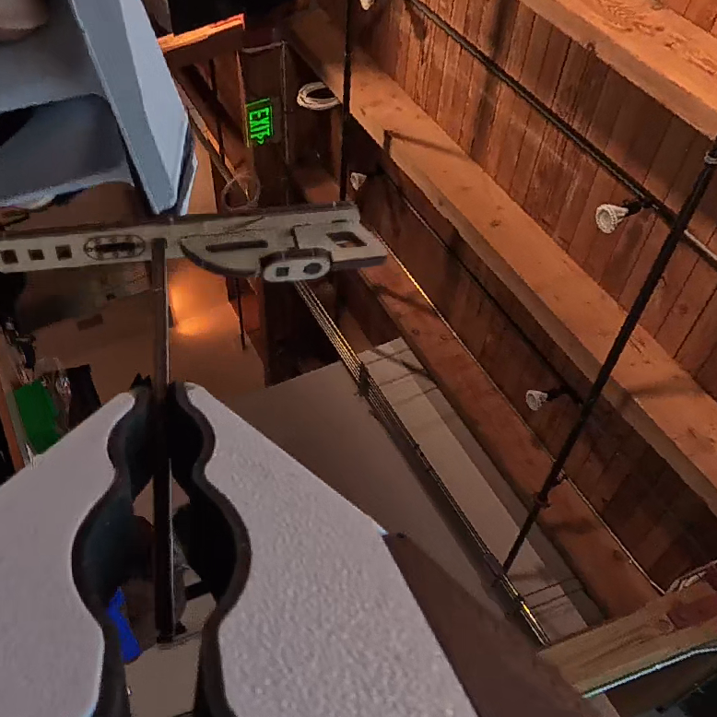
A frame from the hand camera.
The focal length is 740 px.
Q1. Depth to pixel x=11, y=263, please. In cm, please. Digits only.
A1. 14.8

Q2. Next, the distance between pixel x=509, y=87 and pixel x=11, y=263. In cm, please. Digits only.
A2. 438.4

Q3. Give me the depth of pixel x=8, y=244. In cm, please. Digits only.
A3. 14.5

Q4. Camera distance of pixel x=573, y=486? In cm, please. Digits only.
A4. 475.9

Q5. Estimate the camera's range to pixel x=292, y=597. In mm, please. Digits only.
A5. 84

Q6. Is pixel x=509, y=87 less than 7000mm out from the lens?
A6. yes

